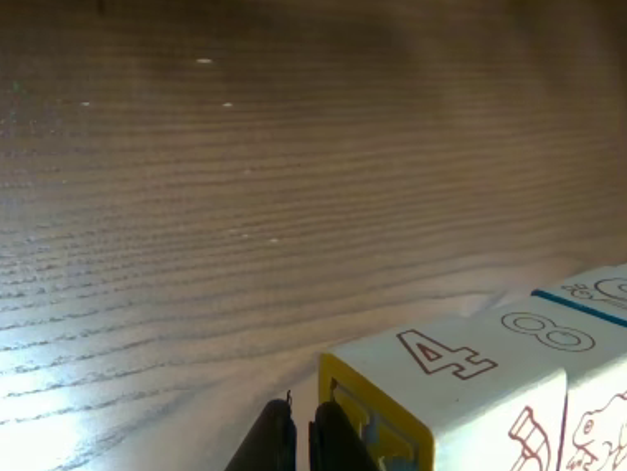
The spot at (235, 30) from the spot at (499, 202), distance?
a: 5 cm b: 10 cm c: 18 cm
c
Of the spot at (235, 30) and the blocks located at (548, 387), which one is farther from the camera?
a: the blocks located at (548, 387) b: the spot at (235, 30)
b
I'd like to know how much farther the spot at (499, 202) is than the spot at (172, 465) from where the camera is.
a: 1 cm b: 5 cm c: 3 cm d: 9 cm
d
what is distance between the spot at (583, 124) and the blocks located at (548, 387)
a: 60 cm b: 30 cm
b
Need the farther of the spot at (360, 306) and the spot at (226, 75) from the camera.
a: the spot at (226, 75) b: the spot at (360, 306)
b
